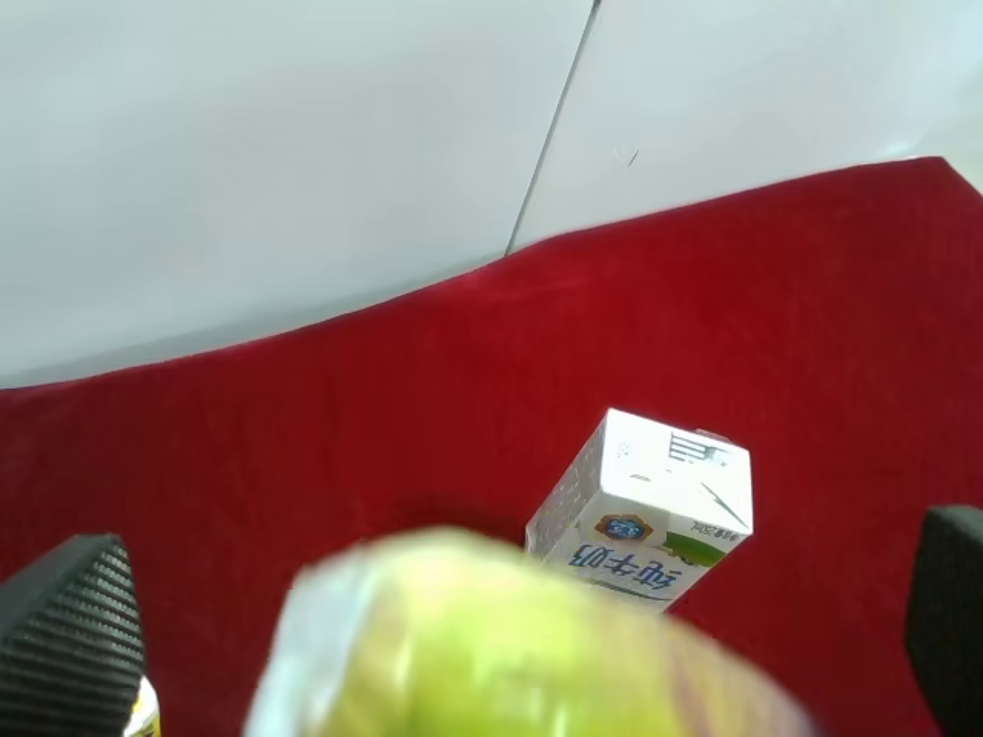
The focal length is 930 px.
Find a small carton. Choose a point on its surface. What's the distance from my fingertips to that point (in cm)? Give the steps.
Where the fingertips would meet: pixel (525, 587), depth ≈ 12.0 cm
Small carton: pixel (650, 507), depth ≈ 36.2 cm
Ahead = object depth - fingertip depth = 36.2 - 12.0 = 24.2 cm
Right of the fingertips ≈ 5.6 cm
Down from the fingertips ≈ 2.5 cm
Total distance = sqrt(ahead^2 + right^2 + down^2) = sqrt(24.2^2 + 5.6^2 + 2.5^2) = 25.0 cm
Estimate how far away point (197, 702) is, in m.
0.376
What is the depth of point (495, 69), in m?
0.465
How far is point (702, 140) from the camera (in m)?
0.611
